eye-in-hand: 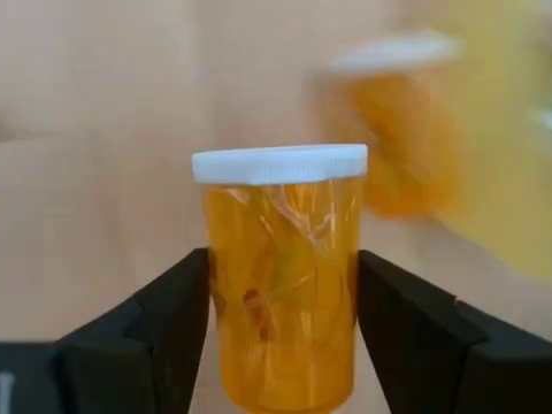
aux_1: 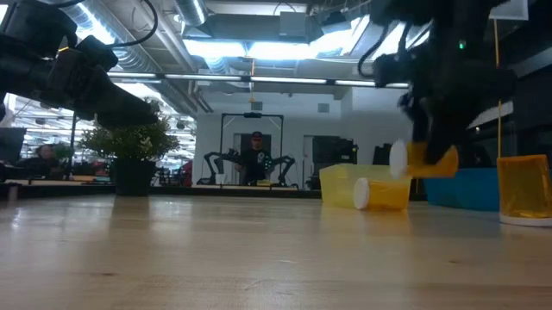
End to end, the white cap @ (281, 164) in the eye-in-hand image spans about 0.044 m.
